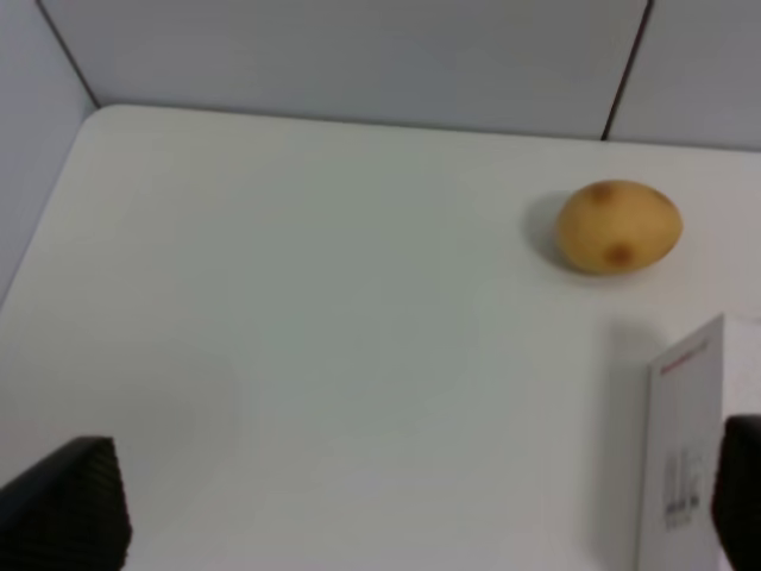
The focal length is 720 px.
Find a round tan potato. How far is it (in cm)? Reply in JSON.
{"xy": [616, 226], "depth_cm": 42.7}
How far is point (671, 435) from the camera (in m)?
0.383
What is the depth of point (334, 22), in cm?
46.4
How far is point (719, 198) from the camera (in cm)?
50.2
